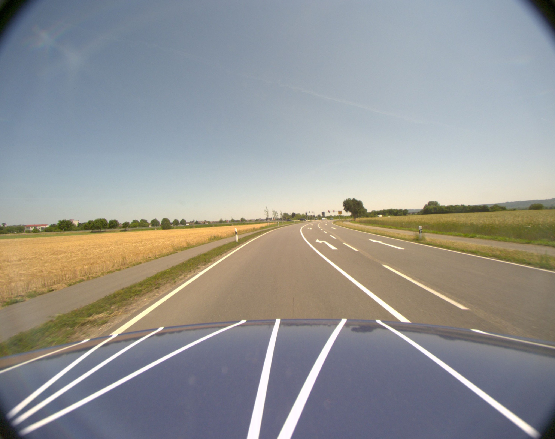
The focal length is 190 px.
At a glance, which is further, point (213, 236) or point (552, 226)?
point (213, 236)

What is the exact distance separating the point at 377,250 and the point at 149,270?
40.5ft

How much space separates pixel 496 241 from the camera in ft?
40.2

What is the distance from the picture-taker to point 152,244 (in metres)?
20.9

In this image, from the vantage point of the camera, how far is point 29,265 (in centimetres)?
1104

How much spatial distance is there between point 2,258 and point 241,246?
18.9 meters

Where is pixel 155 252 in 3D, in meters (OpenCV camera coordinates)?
(-10.02, 2.49, 15.88)

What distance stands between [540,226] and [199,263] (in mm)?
20040

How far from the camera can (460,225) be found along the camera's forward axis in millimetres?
17297

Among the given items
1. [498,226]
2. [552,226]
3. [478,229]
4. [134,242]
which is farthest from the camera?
[134,242]

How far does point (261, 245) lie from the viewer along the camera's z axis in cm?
1257

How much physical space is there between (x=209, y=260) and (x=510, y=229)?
19464 mm

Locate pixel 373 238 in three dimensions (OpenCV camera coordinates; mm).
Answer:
(7668, 1346, 15803)

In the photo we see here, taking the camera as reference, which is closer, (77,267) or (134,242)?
(77,267)

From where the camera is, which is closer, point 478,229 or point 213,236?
point 478,229

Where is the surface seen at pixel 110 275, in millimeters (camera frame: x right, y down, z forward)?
(-8902, 2820, 10327)

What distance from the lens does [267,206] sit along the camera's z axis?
6163 cm

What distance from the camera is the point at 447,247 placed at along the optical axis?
32.2ft

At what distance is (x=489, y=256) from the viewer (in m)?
7.73

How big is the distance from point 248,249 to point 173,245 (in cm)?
1191

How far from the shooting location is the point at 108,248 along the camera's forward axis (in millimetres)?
20383

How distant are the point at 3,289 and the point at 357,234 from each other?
70.5ft

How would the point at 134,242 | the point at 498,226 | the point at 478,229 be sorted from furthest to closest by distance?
the point at 134,242, the point at 478,229, the point at 498,226
